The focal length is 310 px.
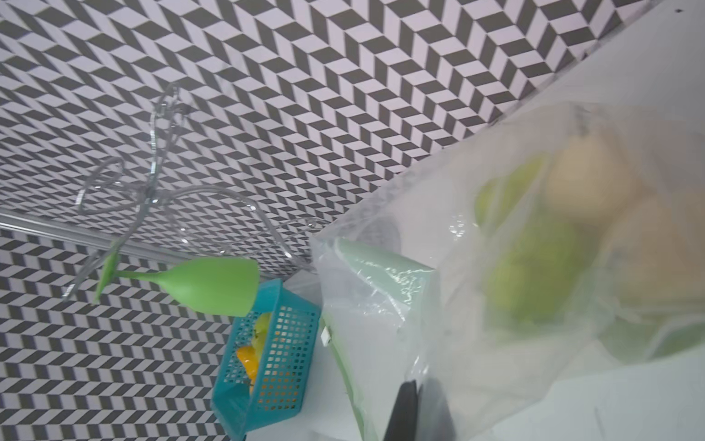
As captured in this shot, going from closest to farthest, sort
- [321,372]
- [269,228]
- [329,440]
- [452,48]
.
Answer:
[452,48] → [329,440] → [321,372] → [269,228]

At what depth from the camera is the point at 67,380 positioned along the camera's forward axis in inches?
28.43

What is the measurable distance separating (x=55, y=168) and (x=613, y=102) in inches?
32.26

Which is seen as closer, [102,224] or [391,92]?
[391,92]

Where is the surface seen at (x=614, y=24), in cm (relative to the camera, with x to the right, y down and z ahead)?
(26.0, -18.3, 26.8)

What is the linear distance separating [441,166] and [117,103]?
44.8cm

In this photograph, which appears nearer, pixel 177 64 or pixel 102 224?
pixel 177 64

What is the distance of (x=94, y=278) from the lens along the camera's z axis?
2.624ft

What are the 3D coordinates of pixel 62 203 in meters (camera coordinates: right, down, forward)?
(-0.566, -0.033, 0.697)

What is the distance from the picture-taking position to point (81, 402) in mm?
724

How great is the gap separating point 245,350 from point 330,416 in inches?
11.16

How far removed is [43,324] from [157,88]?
601mm

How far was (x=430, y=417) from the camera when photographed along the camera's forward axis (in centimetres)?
7.5

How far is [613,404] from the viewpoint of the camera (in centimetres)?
19.5

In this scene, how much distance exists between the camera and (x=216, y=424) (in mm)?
845

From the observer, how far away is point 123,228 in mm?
776

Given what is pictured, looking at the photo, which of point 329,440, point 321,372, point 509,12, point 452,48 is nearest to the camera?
point 509,12

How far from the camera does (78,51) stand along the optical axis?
0.390m

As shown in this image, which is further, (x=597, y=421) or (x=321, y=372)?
(x=321, y=372)

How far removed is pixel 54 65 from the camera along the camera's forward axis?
411 mm

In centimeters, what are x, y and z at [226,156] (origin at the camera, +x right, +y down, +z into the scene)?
(-20.0, -9.8, 53.5)

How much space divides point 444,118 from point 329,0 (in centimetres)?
19.3

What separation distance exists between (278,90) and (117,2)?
0.162m
